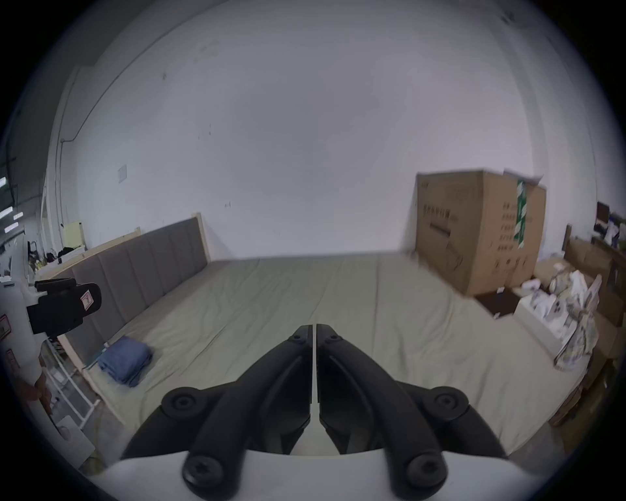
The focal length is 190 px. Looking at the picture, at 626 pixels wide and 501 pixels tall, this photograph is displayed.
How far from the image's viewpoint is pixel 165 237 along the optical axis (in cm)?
85.6

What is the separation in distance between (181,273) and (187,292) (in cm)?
22.7

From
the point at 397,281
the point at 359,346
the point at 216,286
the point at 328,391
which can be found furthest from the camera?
the point at 216,286

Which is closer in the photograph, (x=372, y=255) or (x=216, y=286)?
(x=216, y=286)

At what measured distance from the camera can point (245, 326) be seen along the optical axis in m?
0.581

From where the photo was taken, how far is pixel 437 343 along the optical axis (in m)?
0.411

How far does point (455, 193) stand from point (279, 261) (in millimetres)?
1022

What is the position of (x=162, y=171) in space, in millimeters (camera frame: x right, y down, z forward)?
(-1238, -652, 1097)

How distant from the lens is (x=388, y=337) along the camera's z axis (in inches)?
18.89

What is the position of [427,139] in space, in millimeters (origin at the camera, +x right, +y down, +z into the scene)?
(726, -707, 892)

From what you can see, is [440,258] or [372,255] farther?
[372,255]

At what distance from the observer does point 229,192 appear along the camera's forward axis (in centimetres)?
113.6

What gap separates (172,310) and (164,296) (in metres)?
0.222

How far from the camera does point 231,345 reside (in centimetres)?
49.1

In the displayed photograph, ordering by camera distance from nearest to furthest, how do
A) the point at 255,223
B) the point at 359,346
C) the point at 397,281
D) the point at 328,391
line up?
the point at 328,391 < the point at 359,346 < the point at 397,281 < the point at 255,223

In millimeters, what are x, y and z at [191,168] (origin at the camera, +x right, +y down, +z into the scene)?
(-896, -608, 1086)

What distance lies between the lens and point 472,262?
0.542 meters

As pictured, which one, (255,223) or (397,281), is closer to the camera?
(397,281)

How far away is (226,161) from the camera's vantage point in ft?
3.497

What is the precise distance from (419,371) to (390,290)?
0.400 metres

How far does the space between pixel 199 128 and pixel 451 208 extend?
163.9 cm

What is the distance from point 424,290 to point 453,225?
32.3cm

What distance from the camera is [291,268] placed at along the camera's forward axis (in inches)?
40.26
